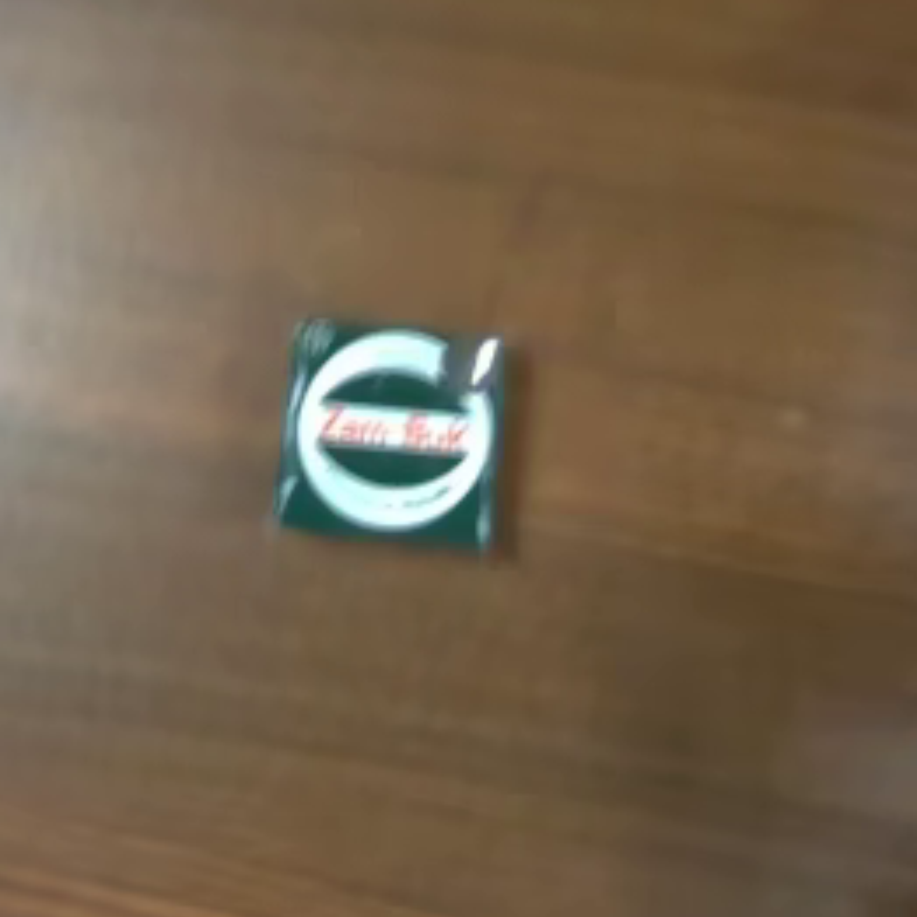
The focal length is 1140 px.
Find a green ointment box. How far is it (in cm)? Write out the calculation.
Location: (397, 425)
Endpoints: (283, 421), (499, 445)
Apparent size = √((499 - 283)² + (445 - 421)²) = 217 px
True size ≈ 6.3 cm
Depth = focal length × true size / apparent size = 1140 × 6.3 / 217 = 33.1 cm
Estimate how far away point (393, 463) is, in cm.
33.2
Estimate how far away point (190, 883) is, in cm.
34.2
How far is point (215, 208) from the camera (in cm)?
37.1
